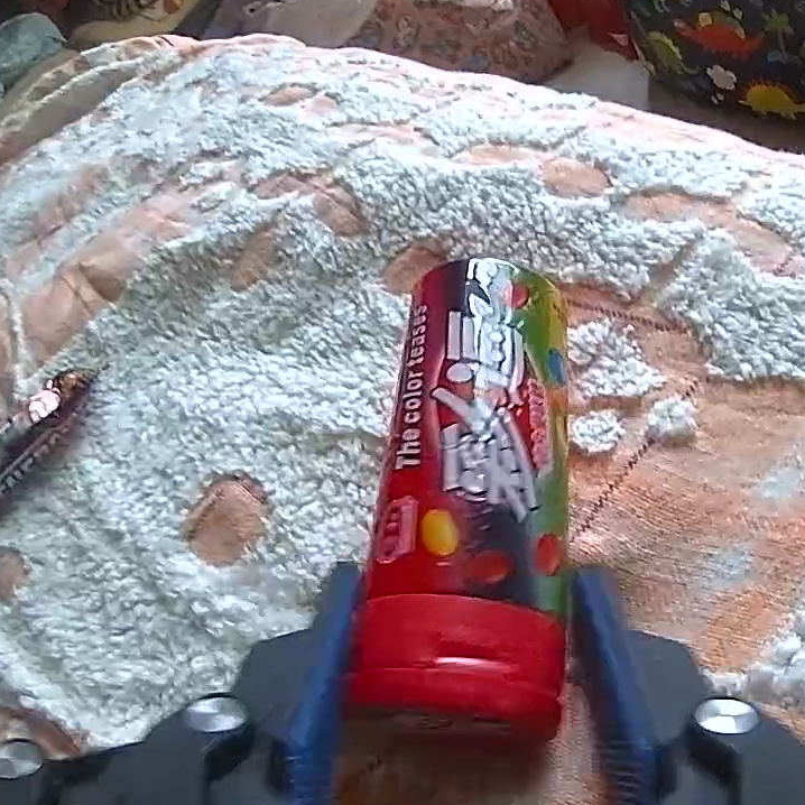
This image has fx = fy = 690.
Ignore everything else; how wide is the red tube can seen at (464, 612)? 3.1cm
